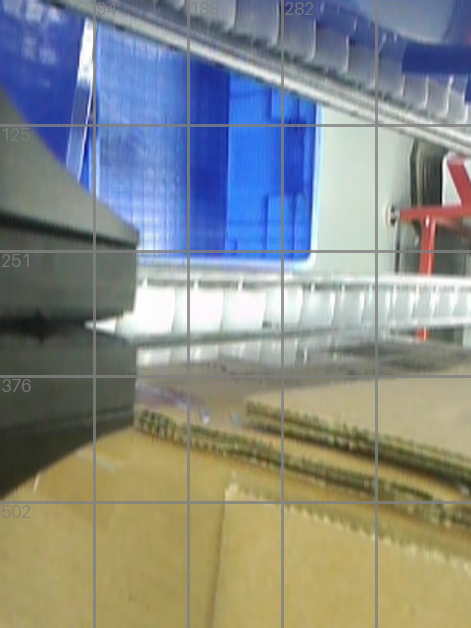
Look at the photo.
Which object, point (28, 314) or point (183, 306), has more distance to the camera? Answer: point (183, 306)
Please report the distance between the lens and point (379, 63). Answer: 0.517 meters
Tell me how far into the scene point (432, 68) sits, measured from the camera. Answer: 0.516 meters
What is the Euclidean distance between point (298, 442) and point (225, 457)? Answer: 0.019 meters
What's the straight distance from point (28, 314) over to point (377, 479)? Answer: 0.117 meters
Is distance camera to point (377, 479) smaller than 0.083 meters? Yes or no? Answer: no
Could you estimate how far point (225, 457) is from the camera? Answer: 0.204 meters
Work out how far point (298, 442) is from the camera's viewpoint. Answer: 0.204 meters
